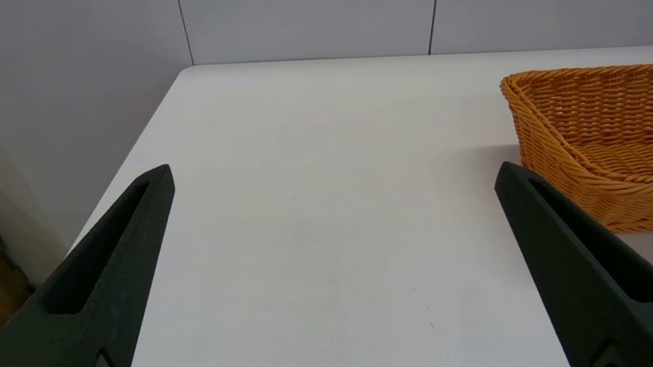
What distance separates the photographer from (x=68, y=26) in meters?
0.658

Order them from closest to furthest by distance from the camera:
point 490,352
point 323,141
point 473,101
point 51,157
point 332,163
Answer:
1. point 490,352
2. point 332,163
3. point 323,141
4. point 473,101
5. point 51,157

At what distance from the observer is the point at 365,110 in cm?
58.0

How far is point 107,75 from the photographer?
0.710m

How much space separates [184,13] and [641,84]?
1.968ft

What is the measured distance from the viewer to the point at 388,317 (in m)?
0.336

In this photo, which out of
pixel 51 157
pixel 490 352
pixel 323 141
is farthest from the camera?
pixel 51 157

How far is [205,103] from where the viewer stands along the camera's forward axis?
1.977 feet

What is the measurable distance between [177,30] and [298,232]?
1.439 feet

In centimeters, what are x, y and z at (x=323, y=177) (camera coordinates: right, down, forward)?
(-0.4, -0.7, 47.2)

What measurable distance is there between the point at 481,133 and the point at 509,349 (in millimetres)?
292

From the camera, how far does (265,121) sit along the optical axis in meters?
0.562

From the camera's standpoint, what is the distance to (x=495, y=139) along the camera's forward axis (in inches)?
20.68

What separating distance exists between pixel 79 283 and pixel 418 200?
0.386m

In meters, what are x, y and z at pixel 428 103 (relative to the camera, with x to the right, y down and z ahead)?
(0.138, -0.109, 0.593)

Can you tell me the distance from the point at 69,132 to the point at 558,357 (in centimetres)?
82.3

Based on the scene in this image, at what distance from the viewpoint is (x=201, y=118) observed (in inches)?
22.46

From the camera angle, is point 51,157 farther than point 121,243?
Yes

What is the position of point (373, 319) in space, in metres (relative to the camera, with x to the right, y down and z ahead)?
(0.036, 0.106, 0.335)

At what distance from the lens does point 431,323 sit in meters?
0.332

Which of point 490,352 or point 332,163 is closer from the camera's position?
point 490,352

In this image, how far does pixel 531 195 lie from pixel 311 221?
0.321 meters

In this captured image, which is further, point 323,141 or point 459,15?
point 459,15
